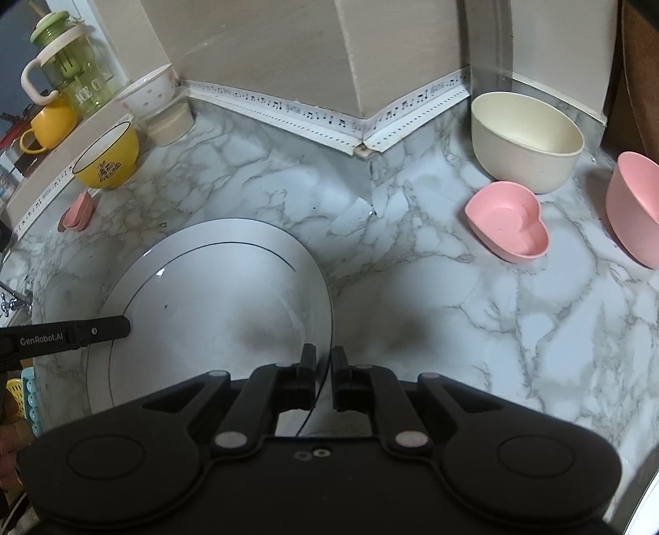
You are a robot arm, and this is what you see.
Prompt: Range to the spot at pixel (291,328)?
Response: Roughly 18.7 cm.

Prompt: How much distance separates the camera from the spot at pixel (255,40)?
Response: Somewhere near 21.3 cm.

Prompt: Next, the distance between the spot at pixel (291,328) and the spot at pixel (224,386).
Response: That's roughly 10.2 cm.

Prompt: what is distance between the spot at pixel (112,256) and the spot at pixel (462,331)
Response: Roughly 38.5 cm in a straight line.

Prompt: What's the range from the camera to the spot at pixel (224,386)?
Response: 8.6 cm.

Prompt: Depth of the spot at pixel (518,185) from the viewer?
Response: It's roughly 21.0 cm from the lens.

